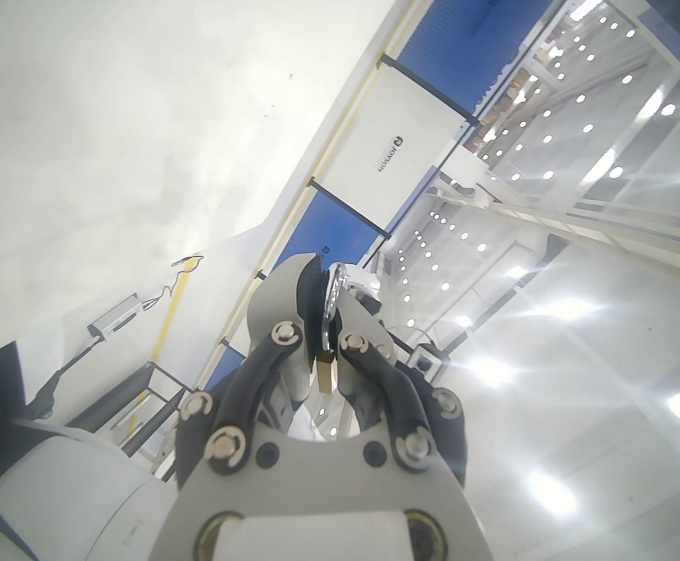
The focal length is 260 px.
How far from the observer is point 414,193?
9.396ft

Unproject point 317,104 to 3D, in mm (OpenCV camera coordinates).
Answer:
(-24, -339, 482)

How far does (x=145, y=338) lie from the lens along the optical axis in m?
1.886

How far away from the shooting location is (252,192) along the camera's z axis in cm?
50.3

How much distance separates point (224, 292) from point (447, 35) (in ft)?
11.410

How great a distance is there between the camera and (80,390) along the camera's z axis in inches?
58.87

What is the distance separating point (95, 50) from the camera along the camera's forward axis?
14.1cm

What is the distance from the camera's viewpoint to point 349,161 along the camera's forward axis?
2.903 meters

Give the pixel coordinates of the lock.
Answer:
[326, 376]

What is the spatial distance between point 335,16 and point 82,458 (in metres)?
0.814

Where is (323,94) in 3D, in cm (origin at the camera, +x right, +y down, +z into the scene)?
(-1.3, -35.2, 47.1)

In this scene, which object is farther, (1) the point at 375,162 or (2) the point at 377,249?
(2) the point at 377,249

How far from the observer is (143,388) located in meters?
2.300

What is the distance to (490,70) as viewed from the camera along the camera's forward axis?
228.3cm

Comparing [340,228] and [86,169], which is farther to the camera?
[340,228]

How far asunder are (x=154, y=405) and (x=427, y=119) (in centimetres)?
456.5

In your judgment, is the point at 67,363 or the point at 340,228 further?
the point at 340,228

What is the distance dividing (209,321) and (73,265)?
3143mm
